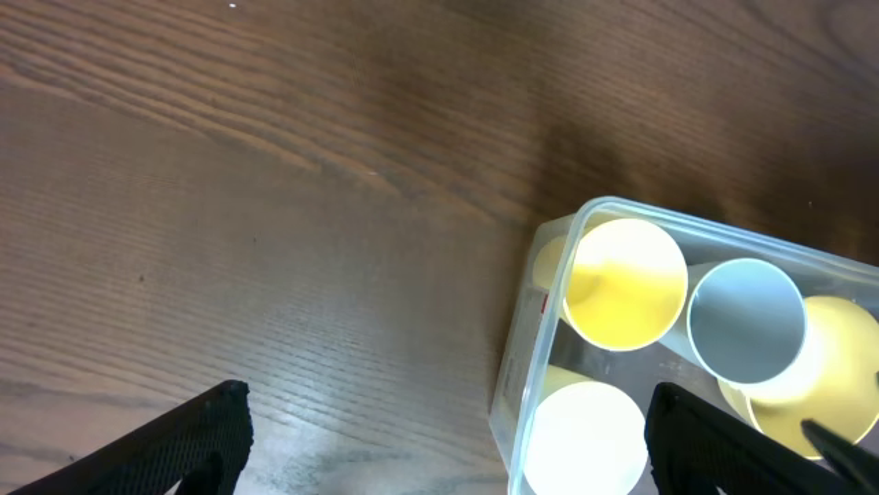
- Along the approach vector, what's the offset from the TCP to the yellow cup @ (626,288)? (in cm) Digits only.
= 19.1
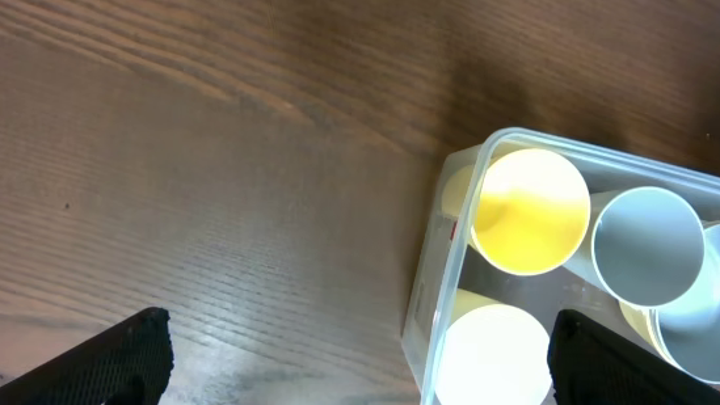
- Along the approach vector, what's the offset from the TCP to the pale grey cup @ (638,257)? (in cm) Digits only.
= 17.3
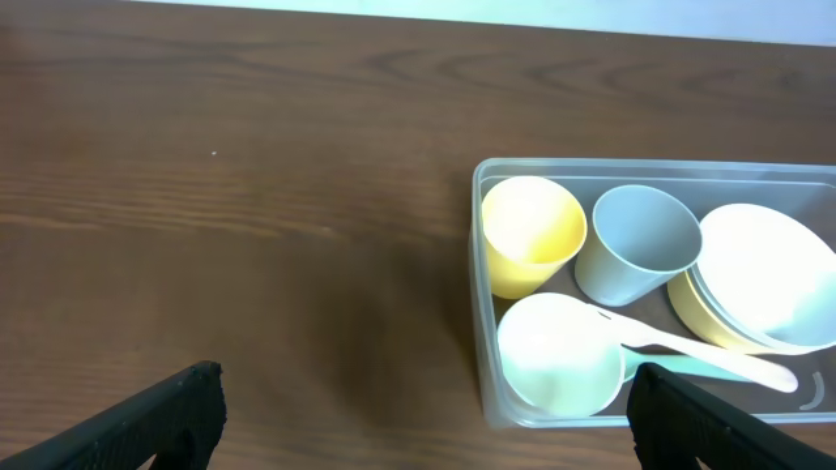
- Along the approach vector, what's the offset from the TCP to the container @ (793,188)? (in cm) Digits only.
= 25.4
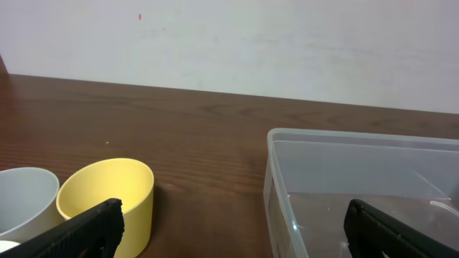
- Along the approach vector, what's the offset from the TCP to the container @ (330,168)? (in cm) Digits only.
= 18.6
